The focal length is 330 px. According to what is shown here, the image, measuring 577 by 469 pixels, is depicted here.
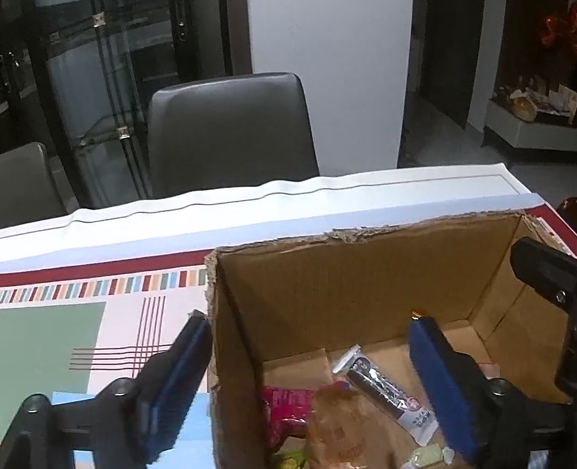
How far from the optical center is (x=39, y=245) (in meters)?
0.46

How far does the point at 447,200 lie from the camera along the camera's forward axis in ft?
1.56

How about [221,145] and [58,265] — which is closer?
[58,265]

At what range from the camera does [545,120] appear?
65.71 inches

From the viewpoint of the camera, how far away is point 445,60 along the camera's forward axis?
2497 mm

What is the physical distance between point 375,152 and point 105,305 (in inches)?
48.50

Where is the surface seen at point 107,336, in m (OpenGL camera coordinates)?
(-0.205, -0.114, -0.323)

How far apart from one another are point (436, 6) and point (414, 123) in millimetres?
1311

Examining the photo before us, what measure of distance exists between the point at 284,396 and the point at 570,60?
9.404 feet

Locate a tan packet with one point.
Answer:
(341, 439)

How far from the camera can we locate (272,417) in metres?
0.22

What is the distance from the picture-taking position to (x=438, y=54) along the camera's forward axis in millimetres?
2589

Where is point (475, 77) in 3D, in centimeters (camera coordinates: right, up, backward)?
(145.5, 125.1, -211.3)

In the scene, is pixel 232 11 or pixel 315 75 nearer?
pixel 232 11

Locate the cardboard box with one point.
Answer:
[368, 277]

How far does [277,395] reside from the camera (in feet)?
0.76

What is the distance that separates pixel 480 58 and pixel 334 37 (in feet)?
5.71

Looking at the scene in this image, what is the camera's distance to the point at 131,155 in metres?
1.34

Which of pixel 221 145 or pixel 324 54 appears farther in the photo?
pixel 324 54
